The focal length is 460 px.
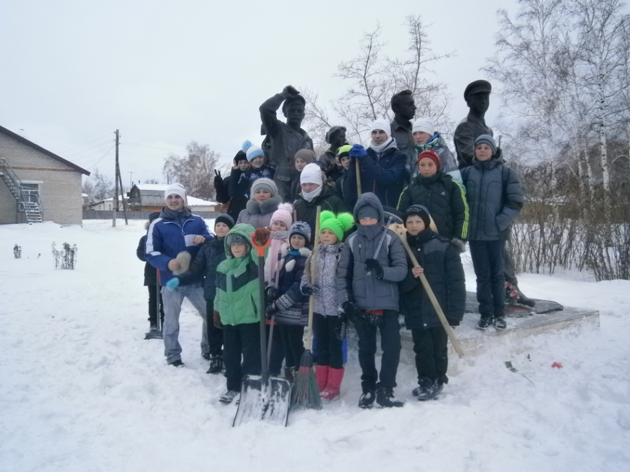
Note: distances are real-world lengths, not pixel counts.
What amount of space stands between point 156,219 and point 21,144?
29261 mm

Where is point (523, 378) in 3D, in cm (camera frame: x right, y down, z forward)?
(188, 129, 416)

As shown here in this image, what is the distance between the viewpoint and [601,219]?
32.8ft

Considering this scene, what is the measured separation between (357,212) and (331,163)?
7.49 feet

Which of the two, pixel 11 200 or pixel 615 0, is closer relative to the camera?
pixel 615 0

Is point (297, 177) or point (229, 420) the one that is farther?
point (297, 177)

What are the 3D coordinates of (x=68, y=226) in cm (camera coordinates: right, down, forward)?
(-1544, -60, 2891)

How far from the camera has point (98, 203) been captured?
6756 centimetres

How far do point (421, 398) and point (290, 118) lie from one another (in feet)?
12.9

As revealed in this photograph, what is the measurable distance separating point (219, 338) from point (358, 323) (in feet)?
5.78

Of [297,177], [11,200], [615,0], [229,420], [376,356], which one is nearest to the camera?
[229,420]

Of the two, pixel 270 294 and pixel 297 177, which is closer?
pixel 270 294

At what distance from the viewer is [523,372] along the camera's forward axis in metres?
4.33

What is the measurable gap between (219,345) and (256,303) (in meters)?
1.08

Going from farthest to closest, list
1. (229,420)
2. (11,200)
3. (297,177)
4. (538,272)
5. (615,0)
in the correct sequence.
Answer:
(11,200), (615,0), (538,272), (297,177), (229,420)

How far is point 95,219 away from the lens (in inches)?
1676

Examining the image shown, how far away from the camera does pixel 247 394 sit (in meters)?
3.80

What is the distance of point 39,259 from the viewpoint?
48.5ft

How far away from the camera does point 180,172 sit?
188 feet

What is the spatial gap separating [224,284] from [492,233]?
2604mm

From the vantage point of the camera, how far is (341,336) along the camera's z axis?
389cm

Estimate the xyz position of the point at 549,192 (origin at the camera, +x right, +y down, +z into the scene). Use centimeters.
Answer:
(540, -101, 1060)

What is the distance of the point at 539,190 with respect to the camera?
10.8m
